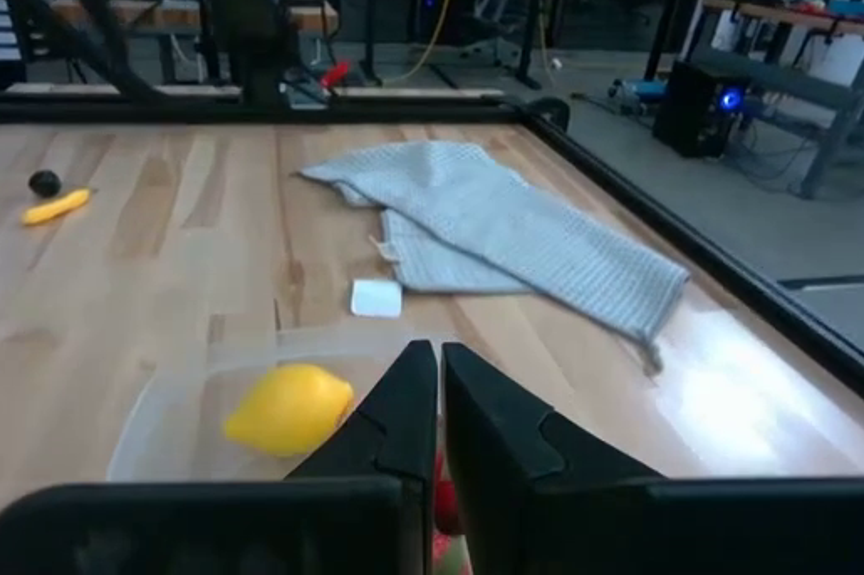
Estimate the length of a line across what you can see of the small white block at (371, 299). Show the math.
Physical span ≈ 3.7 cm
Edges: (351, 299), (401, 299)
Apparent span = 401 − 351 = 50 px
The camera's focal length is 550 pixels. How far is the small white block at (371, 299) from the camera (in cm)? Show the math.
Distance from the camera = focal length × physical span ÷ apparent span = 550 × 3.7 ÷ 50 = 40.7 cm
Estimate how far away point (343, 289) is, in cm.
41.1
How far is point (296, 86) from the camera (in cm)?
72.6
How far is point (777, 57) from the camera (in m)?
3.358
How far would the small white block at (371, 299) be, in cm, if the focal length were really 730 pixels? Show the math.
Distance from the camera = focal length × physical span ÷ apparent span = 730 × 3.7 ÷ 50 = 54.0 cm
